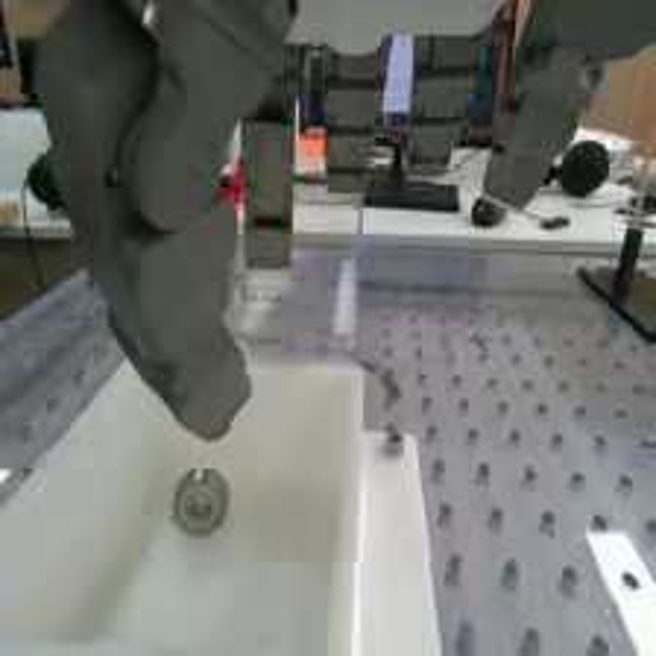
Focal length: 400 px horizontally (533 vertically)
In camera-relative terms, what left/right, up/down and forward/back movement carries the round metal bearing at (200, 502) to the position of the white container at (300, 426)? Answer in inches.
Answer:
right 1.8 inches, then up 1.1 inches, then back 0.3 inches
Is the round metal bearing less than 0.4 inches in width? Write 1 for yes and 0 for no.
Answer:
0
